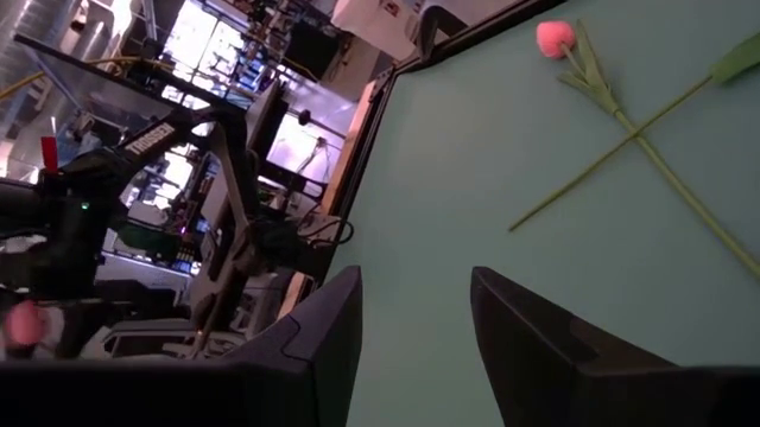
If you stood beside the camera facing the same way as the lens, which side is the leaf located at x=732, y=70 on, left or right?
right
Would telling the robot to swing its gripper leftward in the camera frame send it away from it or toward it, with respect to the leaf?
away from it
